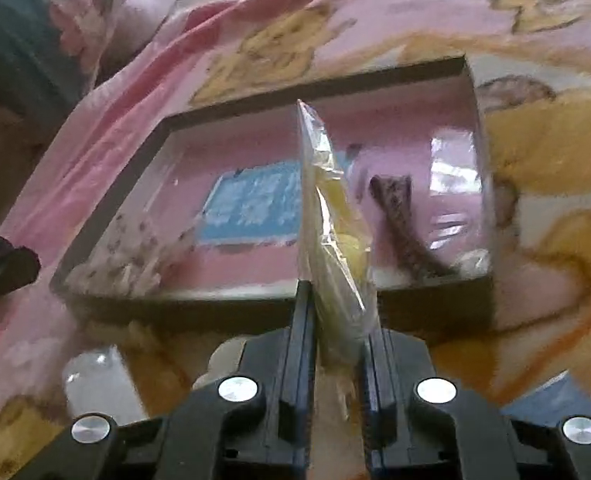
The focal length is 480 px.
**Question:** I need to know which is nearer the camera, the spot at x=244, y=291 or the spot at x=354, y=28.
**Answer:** The spot at x=244, y=291

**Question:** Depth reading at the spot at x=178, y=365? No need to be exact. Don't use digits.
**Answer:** Twenty-eight centimetres

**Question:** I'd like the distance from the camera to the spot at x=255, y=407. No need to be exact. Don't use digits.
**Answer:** Eight centimetres

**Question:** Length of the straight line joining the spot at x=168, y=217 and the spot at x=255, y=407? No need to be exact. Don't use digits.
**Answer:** Thirty-four centimetres

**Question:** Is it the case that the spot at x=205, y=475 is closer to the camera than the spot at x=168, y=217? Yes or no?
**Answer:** Yes

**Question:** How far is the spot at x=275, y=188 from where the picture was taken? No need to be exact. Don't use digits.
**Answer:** Thirty-six centimetres

